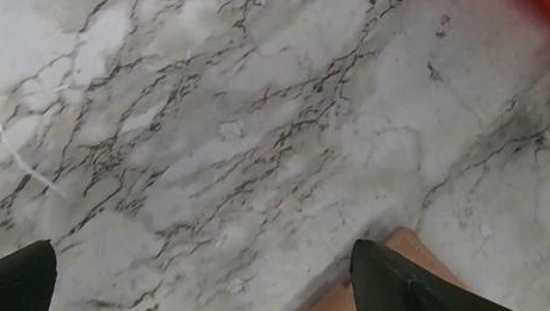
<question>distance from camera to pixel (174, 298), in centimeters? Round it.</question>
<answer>22 centimeters</answer>
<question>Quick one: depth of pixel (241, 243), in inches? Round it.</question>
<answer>9 inches</answer>
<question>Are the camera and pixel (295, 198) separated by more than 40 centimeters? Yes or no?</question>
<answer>No</answer>
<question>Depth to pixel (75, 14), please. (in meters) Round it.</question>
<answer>0.19 meters</answer>
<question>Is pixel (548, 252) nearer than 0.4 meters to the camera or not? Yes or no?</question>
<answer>Yes</answer>
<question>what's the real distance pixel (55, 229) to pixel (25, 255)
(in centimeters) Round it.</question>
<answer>8 centimeters</answer>
